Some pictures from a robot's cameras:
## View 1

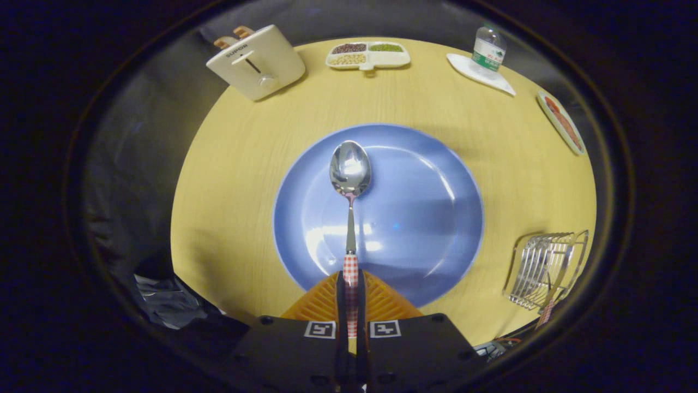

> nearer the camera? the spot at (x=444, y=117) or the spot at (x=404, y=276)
the spot at (x=404, y=276)
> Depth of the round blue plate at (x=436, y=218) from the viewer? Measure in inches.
about 6.6 inches
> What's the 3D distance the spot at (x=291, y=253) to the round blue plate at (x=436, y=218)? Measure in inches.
about 6.1 inches
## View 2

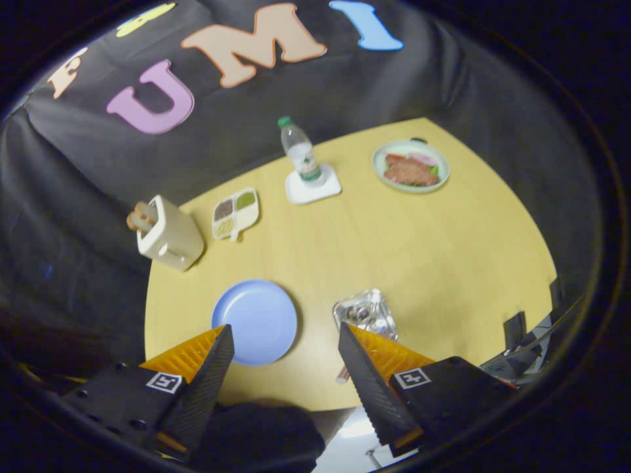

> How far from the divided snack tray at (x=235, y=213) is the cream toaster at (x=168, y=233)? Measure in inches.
about 8.0 inches
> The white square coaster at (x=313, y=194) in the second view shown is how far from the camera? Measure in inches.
about 21.5 inches
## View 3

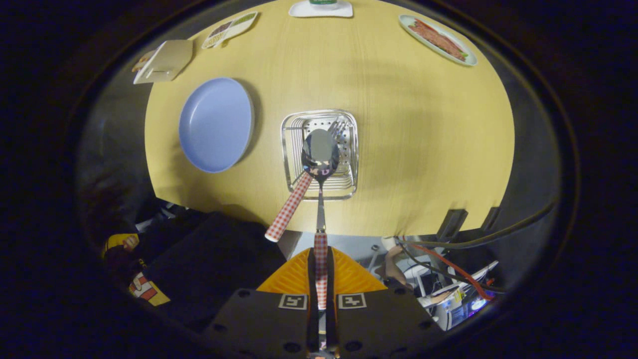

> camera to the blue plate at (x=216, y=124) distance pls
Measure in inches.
about 10.0 inches
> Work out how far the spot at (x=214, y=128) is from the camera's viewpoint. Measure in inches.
about 10.1 inches
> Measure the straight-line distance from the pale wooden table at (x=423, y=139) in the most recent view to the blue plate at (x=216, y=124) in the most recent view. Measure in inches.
about 15.1 inches
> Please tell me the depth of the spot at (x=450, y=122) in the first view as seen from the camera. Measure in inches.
about 7.5 inches
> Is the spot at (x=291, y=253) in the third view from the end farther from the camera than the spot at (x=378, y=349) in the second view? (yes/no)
yes
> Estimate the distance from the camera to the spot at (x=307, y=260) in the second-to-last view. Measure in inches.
about 18.0 inches
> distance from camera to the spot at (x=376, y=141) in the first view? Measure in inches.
about 7.4 inches
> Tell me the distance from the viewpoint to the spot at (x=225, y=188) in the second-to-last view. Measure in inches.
about 27.9 inches
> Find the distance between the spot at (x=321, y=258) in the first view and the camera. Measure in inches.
about 7.0 inches
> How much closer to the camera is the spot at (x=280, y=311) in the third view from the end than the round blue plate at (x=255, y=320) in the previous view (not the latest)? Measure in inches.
8.7 inches
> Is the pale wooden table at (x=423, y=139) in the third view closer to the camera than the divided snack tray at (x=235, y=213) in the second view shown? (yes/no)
yes
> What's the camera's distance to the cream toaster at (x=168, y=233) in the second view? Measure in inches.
about 18.0 inches
